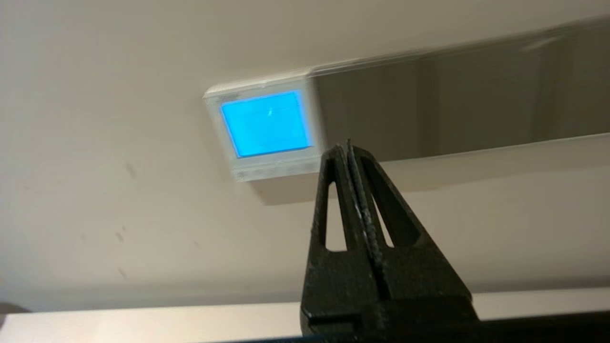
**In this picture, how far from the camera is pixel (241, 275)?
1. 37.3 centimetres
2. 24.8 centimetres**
1

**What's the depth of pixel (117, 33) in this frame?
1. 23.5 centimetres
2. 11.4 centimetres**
1

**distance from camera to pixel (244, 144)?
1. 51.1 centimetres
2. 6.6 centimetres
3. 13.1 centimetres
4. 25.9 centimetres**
4

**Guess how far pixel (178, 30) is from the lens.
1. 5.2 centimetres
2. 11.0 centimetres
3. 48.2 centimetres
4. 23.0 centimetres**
4

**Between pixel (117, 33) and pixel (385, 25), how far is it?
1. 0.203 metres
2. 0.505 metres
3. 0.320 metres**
1

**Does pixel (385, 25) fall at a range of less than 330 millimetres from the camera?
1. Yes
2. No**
1

